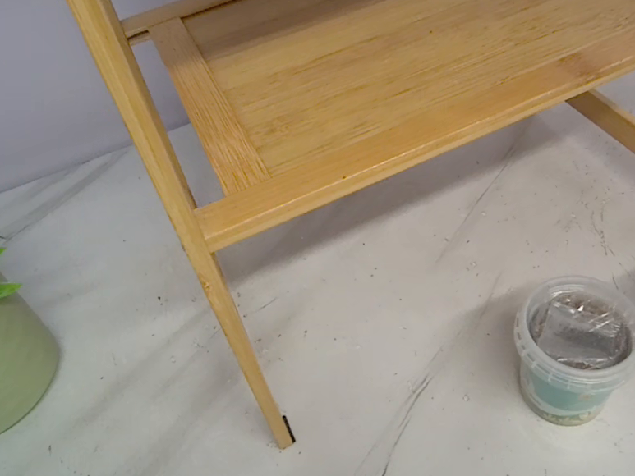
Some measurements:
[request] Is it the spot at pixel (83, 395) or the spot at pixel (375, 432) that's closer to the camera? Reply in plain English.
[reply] The nearer to the camera, of the spot at pixel (83, 395) and the spot at pixel (375, 432), is the spot at pixel (375, 432).
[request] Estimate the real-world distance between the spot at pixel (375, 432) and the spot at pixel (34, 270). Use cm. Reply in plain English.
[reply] Measured in 3D, the distance from the spot at pixel (375, 432) to the spot at pixel (34, 270) is 34.0 cm.
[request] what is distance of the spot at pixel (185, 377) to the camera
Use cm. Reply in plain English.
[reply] The range from the camera to the spot at pixel (185, 377) is 40.6 cm.
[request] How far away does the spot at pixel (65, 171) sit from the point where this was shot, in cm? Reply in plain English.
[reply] Seen from the camera, the spot at pixel (65, 171) lies at a depth of 61.1 cm.
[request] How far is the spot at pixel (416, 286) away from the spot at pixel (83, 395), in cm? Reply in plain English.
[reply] A string stretched from the spot at pixel (416, 286) to the spot at pixel (83, 395) would measure 25.8 cm.
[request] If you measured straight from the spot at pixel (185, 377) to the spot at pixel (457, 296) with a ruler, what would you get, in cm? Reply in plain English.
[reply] The direct distance between the spot at pixel (185, 377) and the spot at pixel (457, 296) works out to 20.9 cm.
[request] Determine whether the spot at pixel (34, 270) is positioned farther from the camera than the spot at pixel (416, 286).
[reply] yes
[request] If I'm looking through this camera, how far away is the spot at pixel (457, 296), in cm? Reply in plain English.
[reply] The depth of the spot at pixel (457, 296) is 41.1 cm.
